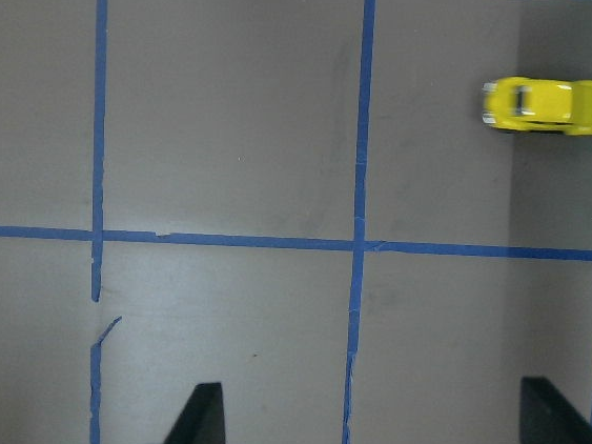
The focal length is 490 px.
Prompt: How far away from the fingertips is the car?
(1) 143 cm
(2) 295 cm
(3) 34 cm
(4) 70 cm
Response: 3

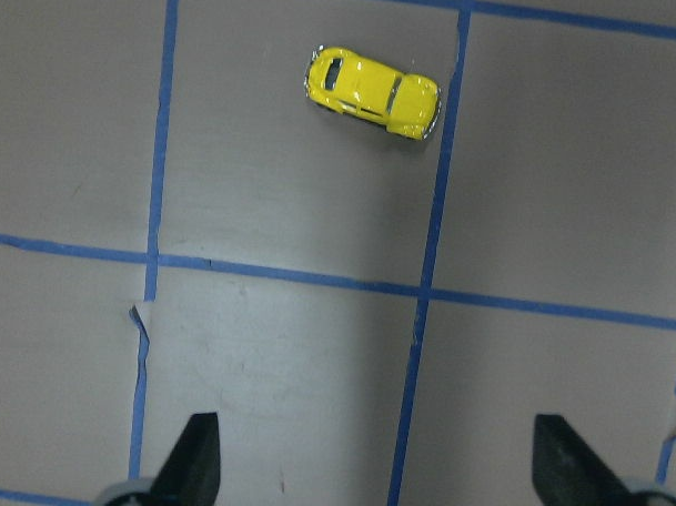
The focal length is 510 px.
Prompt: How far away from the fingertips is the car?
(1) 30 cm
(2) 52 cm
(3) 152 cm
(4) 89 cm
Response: 1

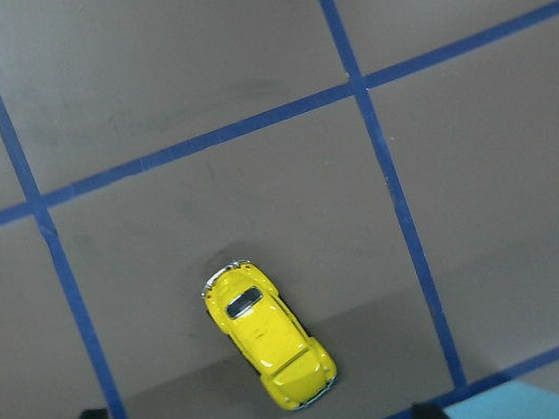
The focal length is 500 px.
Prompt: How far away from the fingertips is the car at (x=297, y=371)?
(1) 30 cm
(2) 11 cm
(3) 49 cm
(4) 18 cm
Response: 4

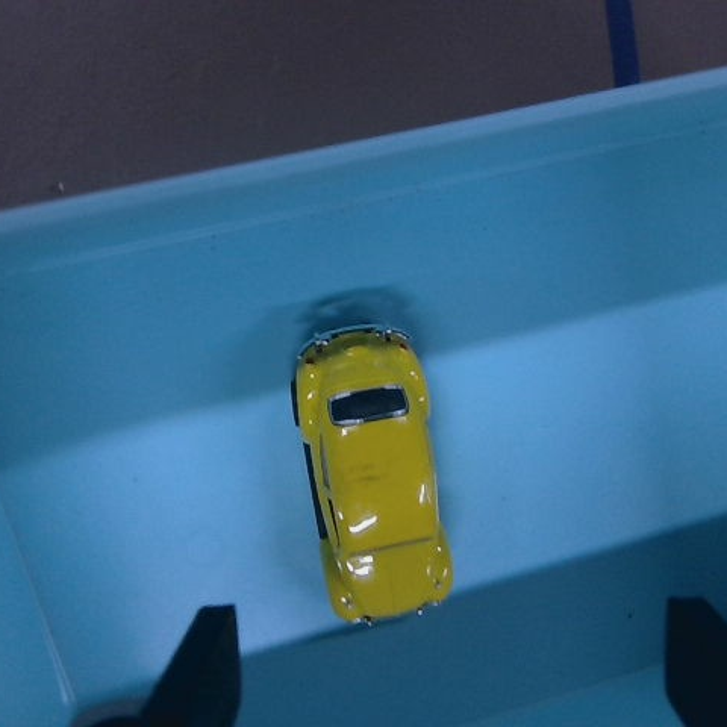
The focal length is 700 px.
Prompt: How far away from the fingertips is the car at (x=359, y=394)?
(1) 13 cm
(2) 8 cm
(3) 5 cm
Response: 2

